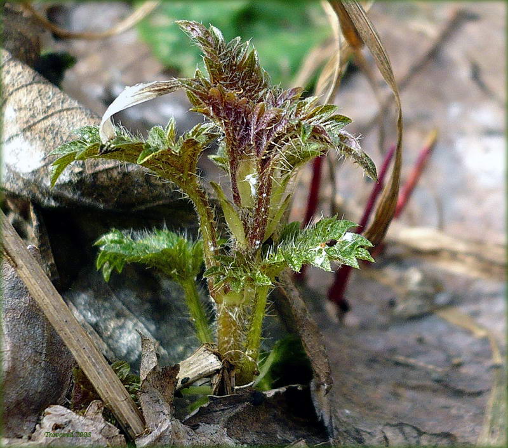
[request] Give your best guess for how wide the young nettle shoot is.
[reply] It's about 4.1cm across.
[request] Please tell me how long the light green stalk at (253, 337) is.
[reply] 1.2cm or so.
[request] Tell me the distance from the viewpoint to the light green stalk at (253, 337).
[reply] 10.3cm.
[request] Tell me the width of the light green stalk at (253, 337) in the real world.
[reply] My estimate is 0.2cm.
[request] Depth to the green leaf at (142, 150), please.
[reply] 9.3cm, roughly.
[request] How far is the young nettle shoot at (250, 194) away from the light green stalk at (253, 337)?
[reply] The distance is about 1.8cm.
